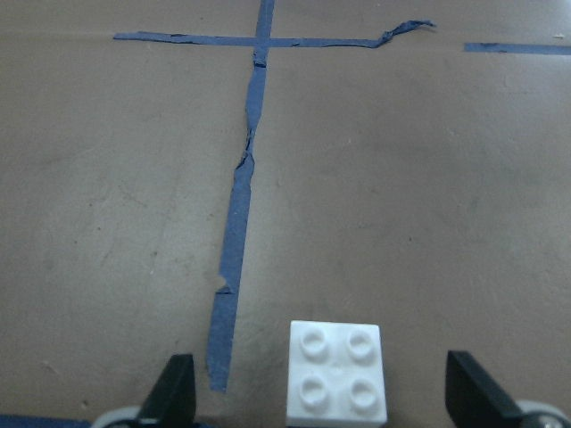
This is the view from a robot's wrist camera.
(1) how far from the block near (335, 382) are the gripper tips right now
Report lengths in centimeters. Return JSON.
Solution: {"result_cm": 2.5}
